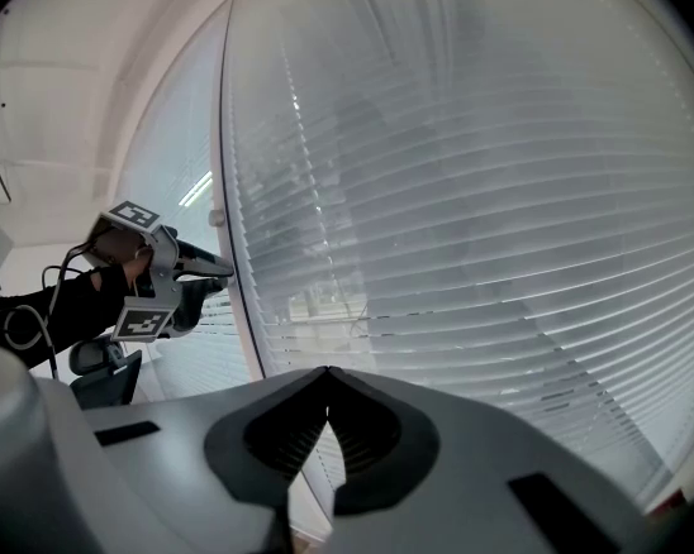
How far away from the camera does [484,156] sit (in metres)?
0.15

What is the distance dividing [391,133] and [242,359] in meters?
0.45

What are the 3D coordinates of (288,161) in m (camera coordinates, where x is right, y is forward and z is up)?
(-0.083, 0.241, 0.168)

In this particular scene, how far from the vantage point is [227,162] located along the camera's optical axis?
0.28 metres

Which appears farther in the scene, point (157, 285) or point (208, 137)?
point (208, 137)

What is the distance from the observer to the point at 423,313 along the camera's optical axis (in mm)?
197

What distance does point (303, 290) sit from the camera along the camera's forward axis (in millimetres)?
252

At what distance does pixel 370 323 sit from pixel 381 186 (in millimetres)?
155

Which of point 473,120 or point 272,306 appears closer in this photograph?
point 473,120

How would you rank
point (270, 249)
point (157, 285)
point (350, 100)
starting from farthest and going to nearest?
point (270, 249) > point (350, 100) > point (157, 285)

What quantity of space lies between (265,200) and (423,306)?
0.27 m

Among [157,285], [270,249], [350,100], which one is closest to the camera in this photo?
[157,285]

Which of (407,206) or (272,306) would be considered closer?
(407,206)

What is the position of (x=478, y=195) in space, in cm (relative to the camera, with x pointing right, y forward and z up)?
(13.0, 16.1, 7.9)

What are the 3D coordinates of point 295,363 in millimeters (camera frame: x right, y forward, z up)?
(-78, 276, -135)

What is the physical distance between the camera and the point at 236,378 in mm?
364

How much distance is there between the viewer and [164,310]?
13.1cm

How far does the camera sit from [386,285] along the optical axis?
0.21 m

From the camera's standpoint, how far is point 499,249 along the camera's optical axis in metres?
0.16

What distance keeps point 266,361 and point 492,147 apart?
16.59 inches

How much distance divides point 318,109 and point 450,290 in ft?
0.92

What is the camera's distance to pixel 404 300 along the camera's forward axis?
203 mm

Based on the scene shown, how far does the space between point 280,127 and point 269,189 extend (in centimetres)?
10.0
